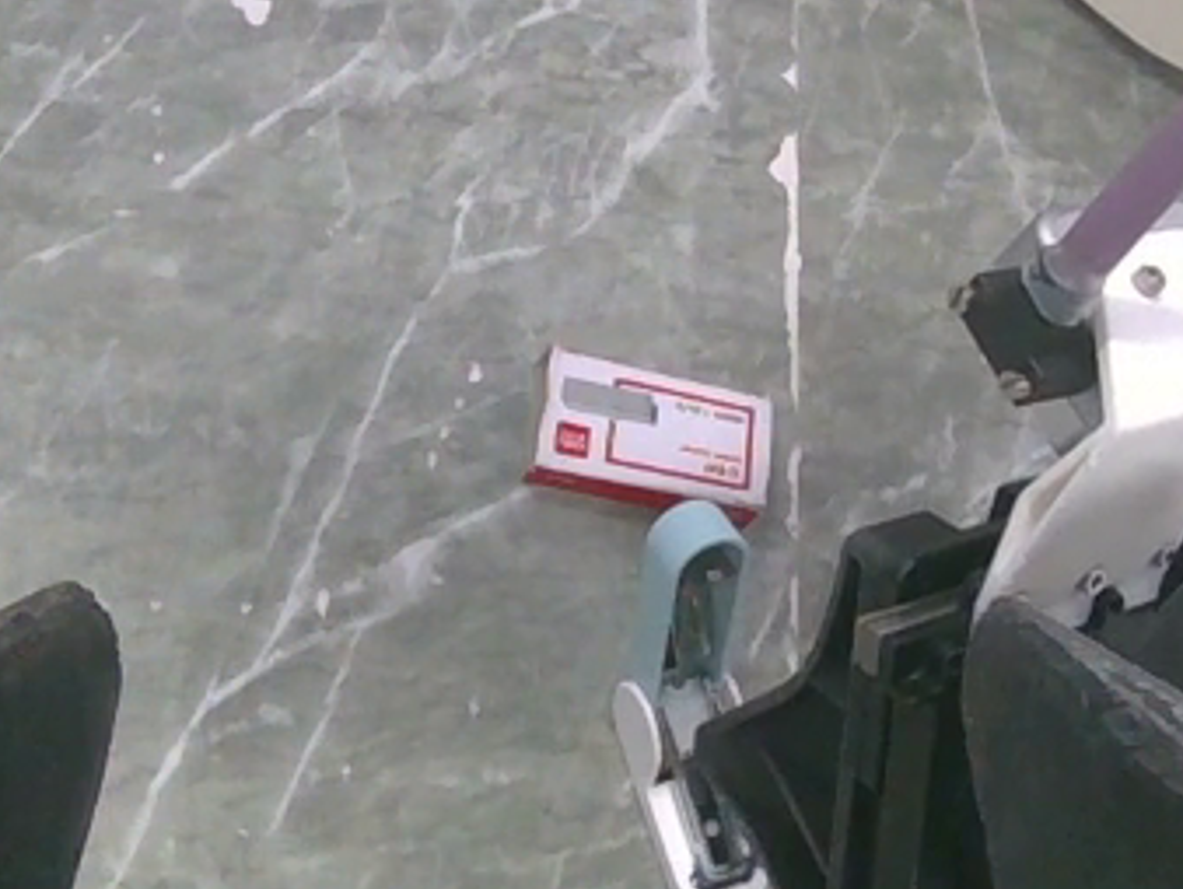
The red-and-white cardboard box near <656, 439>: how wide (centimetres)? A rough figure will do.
4 centimetres

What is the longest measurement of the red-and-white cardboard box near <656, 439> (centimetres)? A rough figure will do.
7 centimetres

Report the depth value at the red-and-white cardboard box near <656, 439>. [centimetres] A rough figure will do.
43 centimetres

